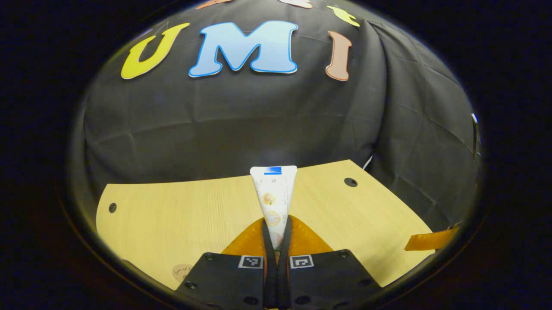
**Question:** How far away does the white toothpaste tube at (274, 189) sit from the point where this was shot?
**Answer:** 4.3 inches, roughly.

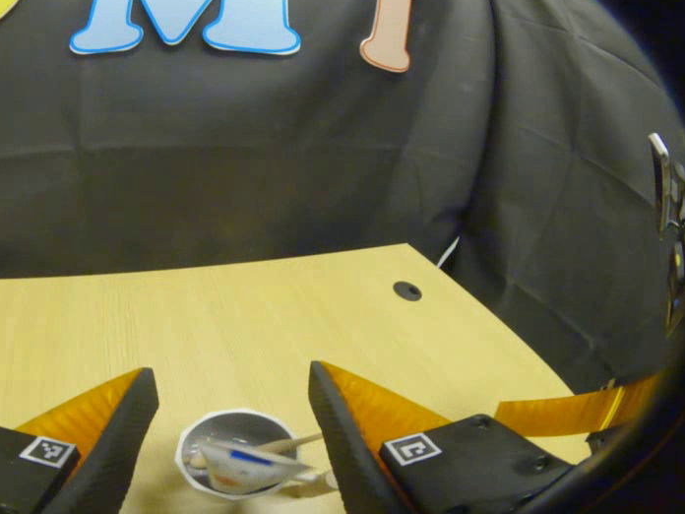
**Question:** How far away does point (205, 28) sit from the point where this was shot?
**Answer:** 14.9 inches, roughly.

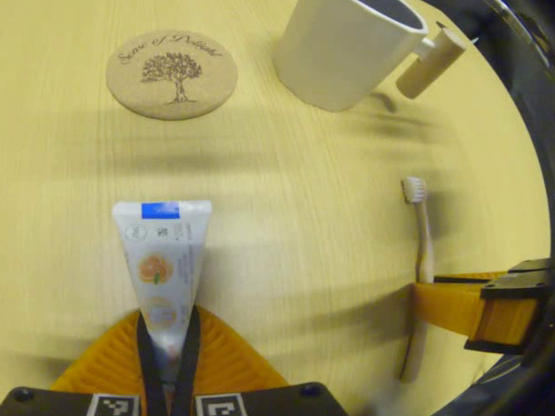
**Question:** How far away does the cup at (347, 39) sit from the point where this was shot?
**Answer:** 5.8 inches, roughly.

